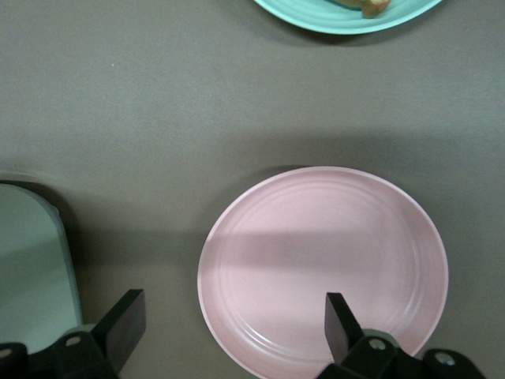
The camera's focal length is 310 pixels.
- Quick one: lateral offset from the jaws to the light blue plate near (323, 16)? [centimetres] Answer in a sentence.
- The left-right offset of the light blue plate near (323, 16) with respect to the end effector is 5.9 cm right.
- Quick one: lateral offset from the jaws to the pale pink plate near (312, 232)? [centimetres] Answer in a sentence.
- The left-right offset of the pale pink plate near (312, 232) with respect to the end effector is 5.9 cm right.
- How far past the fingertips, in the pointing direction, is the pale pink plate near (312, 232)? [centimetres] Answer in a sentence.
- Along the gripper's pointing direction, the pale pink plate near (312, 232) lies ahead of the fingertips by 9.5 cm.
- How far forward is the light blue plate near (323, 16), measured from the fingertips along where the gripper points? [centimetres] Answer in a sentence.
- Looking down the gripper's axis, the fingertips are behind the light blue plate near (323, 16) by 6.6 cm.
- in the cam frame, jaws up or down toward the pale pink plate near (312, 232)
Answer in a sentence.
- Aiming the end effector at the pale pink plate near (312, 232) requires, in the camera image, a move up.
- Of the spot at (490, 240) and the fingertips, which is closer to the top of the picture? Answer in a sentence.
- The spot at (490, 240) is closer to the top edge than the fingertips.
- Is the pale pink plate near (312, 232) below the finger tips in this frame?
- No.
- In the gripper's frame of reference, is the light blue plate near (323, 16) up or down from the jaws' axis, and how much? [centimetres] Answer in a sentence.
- In tool coordinates, the vertical delta from the gripper's pointing axis to the light blue plate near (323, 16) is 18.2 cm up.
